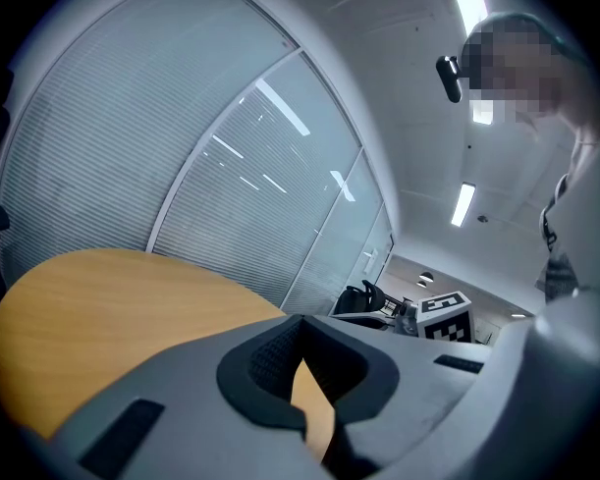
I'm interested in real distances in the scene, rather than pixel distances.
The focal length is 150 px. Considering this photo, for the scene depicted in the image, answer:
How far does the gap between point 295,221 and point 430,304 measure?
103.7 centimetres

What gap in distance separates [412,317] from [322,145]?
125.5cm

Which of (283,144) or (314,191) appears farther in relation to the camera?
(314,191)

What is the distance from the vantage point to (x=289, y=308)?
4.600ft

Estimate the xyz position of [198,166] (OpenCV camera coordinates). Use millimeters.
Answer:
(-503, -370, 619)

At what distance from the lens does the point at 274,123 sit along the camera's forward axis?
780 mm

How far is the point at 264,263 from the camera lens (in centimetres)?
107.0

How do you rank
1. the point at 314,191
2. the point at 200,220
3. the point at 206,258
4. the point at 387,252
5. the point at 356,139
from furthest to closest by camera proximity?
the point at 387,252, the point at 356,139, the point at 314,191, the point at 206,258, the point at 200,220

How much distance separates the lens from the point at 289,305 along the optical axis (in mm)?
1388

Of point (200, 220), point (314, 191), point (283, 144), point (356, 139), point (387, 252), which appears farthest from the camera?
point (387, 252)

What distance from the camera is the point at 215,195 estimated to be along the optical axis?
724 mm

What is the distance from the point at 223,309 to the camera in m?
0.510

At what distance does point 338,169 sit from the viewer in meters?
1.265

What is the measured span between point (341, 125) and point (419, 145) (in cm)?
184.1

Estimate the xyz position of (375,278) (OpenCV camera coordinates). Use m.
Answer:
(1.752, 0.884, 3.152)

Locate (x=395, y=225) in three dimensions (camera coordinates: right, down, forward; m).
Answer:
(2.008, -0.323, 2.813)

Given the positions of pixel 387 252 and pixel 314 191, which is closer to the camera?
pixel 314 191

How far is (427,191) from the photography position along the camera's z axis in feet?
8.103

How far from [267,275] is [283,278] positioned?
0.565 ft

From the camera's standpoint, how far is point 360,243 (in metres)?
2.012

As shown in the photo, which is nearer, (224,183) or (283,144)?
(224,183)

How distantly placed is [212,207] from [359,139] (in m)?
1.488

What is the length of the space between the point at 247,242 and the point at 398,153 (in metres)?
2.713
